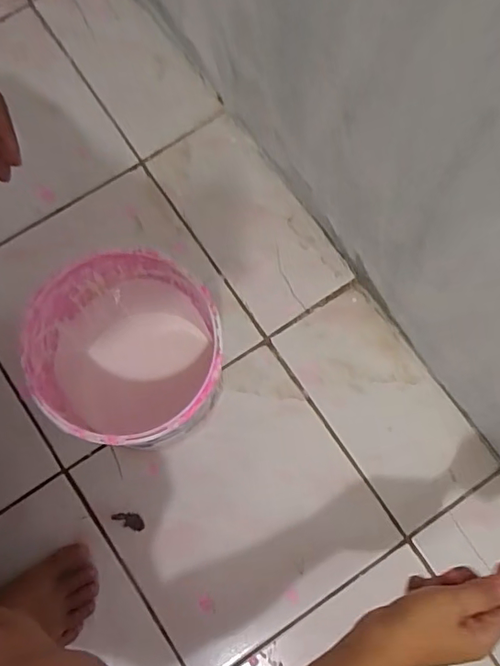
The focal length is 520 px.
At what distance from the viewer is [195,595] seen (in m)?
0.584

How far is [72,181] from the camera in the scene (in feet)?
2.381

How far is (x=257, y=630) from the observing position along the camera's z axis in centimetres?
57.5

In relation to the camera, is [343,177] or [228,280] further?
[228,280]

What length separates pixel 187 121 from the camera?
75.2 cm

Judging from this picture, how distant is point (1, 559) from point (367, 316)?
1.781ft

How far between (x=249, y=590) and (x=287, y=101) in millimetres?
567

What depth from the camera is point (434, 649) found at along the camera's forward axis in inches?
15.07

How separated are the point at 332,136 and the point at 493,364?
28.6 centimetres

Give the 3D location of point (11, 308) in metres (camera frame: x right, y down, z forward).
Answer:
(-0.316, -0.030, 0.694)

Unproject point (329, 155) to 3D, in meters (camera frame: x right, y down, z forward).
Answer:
(0.088, -0.193, 0.602)

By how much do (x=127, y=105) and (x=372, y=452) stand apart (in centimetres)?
57.8

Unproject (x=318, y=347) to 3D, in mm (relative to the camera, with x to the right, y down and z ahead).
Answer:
(88, 21, 670)

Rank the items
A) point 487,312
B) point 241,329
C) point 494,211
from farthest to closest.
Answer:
point 241,329 > point 487,312 > point 494,211

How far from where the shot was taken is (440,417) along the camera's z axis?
2.131 feet

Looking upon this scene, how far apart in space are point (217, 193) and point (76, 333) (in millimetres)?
269

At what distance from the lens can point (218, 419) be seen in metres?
0.636

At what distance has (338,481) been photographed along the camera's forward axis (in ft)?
2.034

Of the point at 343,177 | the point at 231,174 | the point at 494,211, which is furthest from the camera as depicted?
the point at 231,174

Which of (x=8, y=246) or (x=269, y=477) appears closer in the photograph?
(x=269, y=477)

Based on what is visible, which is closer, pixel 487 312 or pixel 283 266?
pixel 487 312

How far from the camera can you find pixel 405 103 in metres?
0.440

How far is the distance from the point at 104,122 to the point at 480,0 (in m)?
0.539
